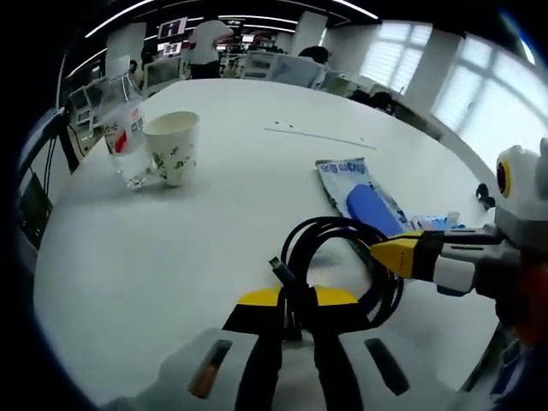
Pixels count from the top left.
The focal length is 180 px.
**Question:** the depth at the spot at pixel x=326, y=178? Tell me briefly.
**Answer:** Estimated at 0.263 metres.

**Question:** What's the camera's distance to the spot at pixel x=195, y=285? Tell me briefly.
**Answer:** Looks like 0.137 metres.

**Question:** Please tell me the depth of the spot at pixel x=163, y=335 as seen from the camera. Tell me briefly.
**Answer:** The depth is 0.097 metres.

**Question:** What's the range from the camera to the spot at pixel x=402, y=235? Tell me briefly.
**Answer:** Its depth is about 0.132 metres.

